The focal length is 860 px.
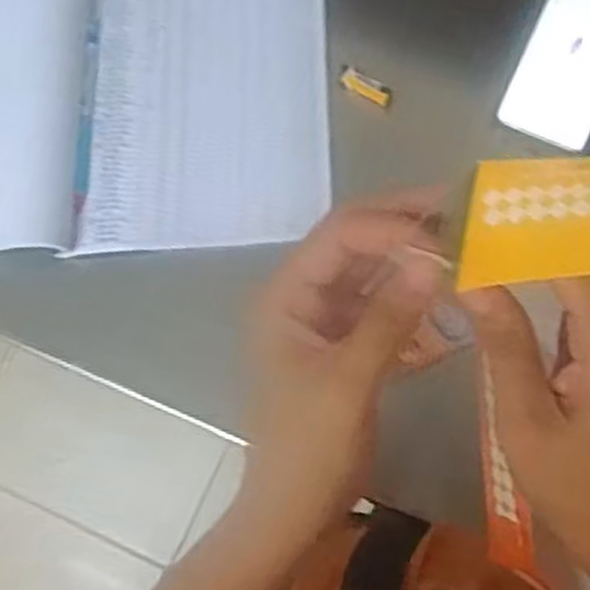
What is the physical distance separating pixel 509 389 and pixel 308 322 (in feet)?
0.248

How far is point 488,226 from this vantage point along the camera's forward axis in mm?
281

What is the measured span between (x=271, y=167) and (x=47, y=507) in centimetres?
94.3

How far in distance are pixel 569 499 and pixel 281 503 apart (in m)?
0.105

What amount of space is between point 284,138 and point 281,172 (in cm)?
2.8

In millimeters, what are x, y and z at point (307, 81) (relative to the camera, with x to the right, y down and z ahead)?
(10, -173, 689)

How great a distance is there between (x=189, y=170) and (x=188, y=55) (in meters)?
0.100

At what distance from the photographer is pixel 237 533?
33.8 centimetres

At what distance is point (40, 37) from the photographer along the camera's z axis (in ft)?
2.347

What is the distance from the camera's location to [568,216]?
272 mm

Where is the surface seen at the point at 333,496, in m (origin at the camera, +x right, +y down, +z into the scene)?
(0.016, 0.071, 0.327)

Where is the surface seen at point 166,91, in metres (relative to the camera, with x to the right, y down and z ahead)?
(-0.103, -0.166, 0.703)

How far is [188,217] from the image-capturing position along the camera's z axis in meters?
0.681

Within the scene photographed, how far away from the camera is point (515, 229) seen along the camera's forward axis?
0.909 ft

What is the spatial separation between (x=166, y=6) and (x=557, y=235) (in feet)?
1.765

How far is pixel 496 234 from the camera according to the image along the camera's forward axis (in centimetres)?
27.9

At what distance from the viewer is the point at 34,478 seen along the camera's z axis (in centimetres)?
145.3

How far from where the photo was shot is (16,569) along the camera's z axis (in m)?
1.444
